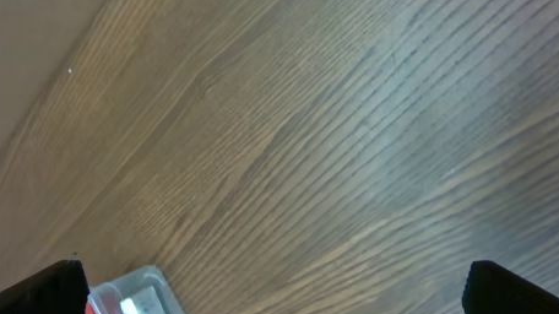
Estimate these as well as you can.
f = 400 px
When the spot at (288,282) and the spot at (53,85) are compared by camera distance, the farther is the spot at (53,85).
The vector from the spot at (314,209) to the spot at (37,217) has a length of 412 mm.
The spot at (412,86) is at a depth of 324 mm.
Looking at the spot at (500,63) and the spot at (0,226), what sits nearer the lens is the spot at (500,63).
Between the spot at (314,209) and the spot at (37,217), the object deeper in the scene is the spot at (37,217).
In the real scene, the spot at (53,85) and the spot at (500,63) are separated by 506 mm, point to point.
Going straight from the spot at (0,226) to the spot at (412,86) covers 612 mm.
